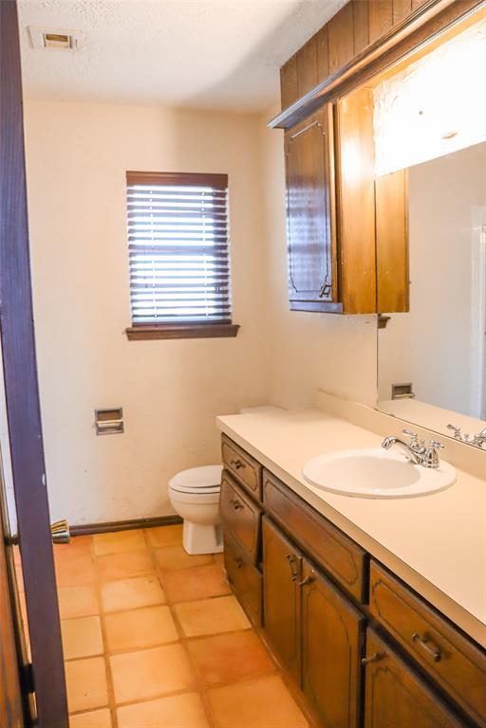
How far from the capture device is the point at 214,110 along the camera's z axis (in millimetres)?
3410

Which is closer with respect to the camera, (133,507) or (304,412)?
(304,412)

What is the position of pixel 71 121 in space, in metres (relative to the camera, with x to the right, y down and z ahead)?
(-0.93, -1.31, 3.21)

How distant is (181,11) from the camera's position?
217cm

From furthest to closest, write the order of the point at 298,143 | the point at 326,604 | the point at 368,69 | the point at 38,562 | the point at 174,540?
the point at 174,540
the point at 298,143
the point at 368,69
the point at 326,604
the point at 38,562

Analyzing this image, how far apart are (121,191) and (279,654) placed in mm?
2478

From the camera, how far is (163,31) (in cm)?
234

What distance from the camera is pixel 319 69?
91.4 inches

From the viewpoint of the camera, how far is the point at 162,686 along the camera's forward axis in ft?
7.09

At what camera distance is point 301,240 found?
8.24ft

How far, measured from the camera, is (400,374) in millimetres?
2291

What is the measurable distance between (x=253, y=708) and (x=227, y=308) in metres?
2.19

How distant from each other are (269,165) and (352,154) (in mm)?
1309

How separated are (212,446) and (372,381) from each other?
1.47 metres

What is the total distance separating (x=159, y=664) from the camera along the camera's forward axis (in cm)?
229

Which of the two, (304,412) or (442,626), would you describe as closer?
(442,626)

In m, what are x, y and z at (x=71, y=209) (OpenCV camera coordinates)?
(-0.94, -0.85, 3.26)

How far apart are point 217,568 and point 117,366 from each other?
1.26 metres

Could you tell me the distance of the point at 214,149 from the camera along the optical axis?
3.46m

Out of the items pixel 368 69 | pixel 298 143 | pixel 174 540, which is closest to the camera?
pixel 368 69

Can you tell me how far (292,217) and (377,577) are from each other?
1.65 m

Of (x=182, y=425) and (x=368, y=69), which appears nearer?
(x=368, y=69)

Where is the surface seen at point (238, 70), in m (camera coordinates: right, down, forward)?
(-0.02, -1.37, 2.77)
